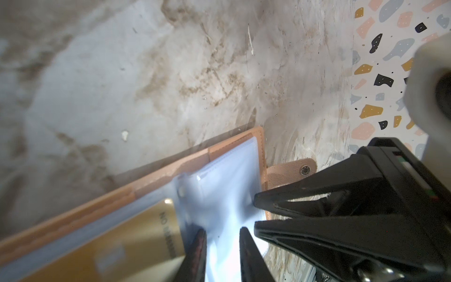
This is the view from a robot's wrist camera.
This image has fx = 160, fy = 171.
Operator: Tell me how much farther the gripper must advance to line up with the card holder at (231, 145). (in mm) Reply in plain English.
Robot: In the pointing direction, the distance still to close between the jaws and the card holder at (231, 145) is 38mm.
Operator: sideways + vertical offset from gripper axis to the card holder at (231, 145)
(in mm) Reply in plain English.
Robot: In the gripper's frame, pointing the fingers straight at the card holder at (231, 145) calls for a shift of 6mm to the right and 38mm up.
